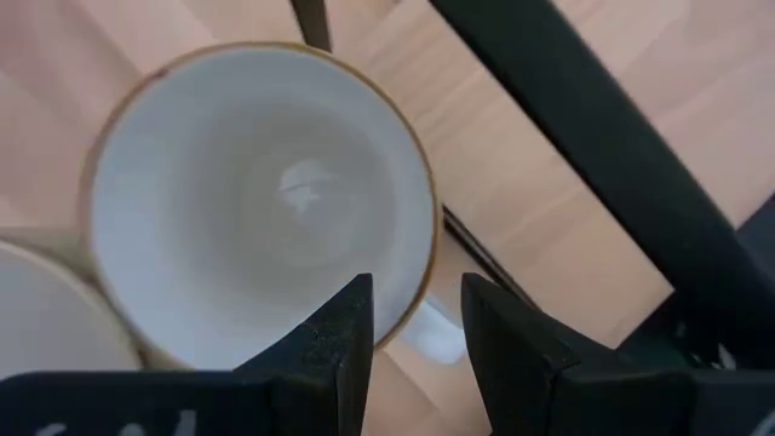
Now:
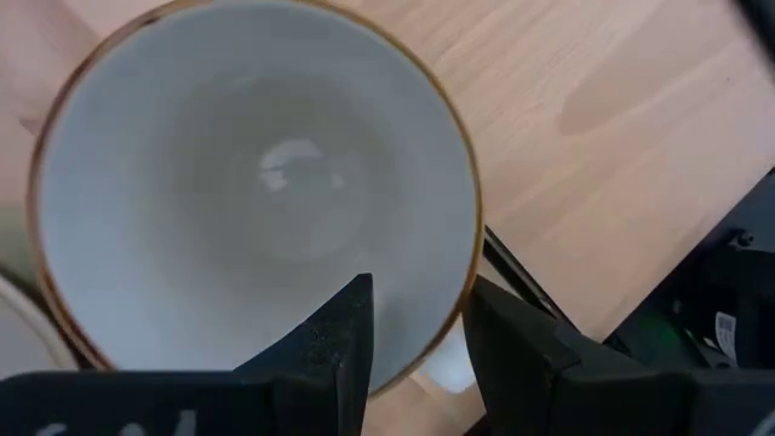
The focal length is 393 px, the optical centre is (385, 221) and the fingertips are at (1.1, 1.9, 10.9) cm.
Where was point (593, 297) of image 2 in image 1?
[592, 317]
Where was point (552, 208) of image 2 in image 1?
[550, 232]
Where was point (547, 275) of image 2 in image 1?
[547, 298]
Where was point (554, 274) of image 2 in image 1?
[553, 294]
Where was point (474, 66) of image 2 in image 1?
[474, 104]
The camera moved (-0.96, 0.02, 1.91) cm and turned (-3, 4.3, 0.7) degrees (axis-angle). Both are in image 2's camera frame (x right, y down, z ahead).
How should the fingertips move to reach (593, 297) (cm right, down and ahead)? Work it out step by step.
Same point in image 1: (592, 317)
Lens distortion: small
Corrected for the turn = (592, 317) rotated by (3, -4.3, -0.7) degrees = (555, 290)
Disparity in x = 555 - 593 = -38 px
Pixels from centre = 555 - 385 = 170 px
Depth = (focal length * move right - pixels from centre * move ahead) / disparity = (393 * (-0.96) - 170 * 1.91) / (-38) = (-377.28 - 324.7) / (-38) = -701.98 / (-38) = 18.5 cm
Right of the camera = (x - centre x) * depth / focal length = (593 - 385) * 18.5 / 393 = 9.8 cm
Down from the camera = (y - centre y) * depth / focal length = (297 - 221) * 18.5 / 393 = 3.6 cm
Offset = (right, down, depth) - fingertips = (9.8, 3.6, 18.5) - (1.1, 1.9, 10.9) = (8.7, 1.7, 7.6) cm
Between the fingers? no
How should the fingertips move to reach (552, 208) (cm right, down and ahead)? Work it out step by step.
Same point in image 1: (550, 232)
Lens distortion: small
Corrected for the turn = (550, 232) rotated by (3, -4.3, -0.7) degrees = (516, 210)
Disparity in x = 516 - 552 = -36 px
Pixels from centre = 516 - 385 = 131 px
Depth = (focal length * move right - pixels from centre * move ahead) / disparity = (393 * (-0.96) - 131 * 1.91) / (-36) = (-377.28 - 250.21) / (-36) = -627.49 / (-36) = 17.4 cm
Right of the camera = (x - centre x) * depth / focal length = (552 - 385) * 17.4 / 393 = 7.4 cm
Down from the camera = (y - centre y) * depth / focal length = (208 - 221) * 17.4 / 393 = -0.6 cm
Offset = (right, down, depth) - fingertips = (7.4, -0.6, 17.4) - (1.1, 1.9, 10.9) = (6.3, -2.5, 6.5) cm
Between the fingers? no
